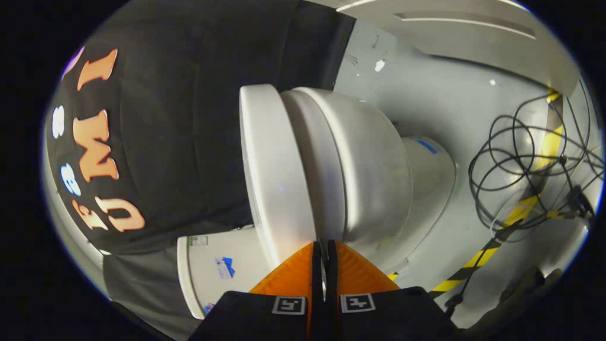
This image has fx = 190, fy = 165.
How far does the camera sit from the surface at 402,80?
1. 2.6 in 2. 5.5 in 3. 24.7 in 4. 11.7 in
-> 3
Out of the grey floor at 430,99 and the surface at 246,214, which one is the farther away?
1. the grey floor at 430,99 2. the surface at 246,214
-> 2
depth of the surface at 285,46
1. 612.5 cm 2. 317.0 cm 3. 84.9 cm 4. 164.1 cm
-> 3
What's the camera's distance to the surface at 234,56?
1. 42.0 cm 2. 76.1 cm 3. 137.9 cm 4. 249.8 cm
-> 2
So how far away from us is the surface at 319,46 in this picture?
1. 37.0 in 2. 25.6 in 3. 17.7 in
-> 1
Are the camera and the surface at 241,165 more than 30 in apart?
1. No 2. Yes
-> 2
